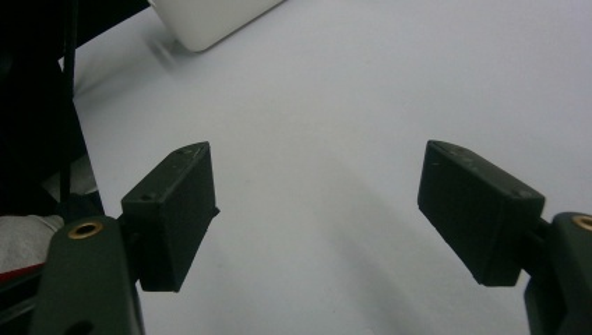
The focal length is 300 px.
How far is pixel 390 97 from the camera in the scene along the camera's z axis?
23.0cm

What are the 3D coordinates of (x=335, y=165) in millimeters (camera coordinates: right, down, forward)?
(27, -1, 206)

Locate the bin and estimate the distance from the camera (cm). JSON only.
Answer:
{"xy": [208, 21], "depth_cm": 32.7}

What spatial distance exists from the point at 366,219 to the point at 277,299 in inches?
2.63

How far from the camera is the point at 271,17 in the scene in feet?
1.175

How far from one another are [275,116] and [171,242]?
19.0 cm

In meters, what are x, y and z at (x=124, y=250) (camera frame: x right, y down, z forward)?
(-0.035, 0.017, 0.062)

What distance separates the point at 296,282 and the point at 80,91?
1.256 feet

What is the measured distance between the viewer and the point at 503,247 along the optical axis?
0.246 ft

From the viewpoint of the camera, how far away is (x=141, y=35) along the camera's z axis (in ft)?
1.403

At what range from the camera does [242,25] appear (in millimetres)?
357

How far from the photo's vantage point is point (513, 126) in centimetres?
18.6

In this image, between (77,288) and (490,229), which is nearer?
(77,288)

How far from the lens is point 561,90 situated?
19.2 centimetres

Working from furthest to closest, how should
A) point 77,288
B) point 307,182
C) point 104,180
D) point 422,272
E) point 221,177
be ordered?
point 104,180, point 221,177, point 307,182, point 422,272, point 77,288

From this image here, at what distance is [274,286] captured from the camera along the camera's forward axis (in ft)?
0.553

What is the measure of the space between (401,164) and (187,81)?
242 millimetres

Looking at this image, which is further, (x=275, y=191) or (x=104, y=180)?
(x=104, y=180)
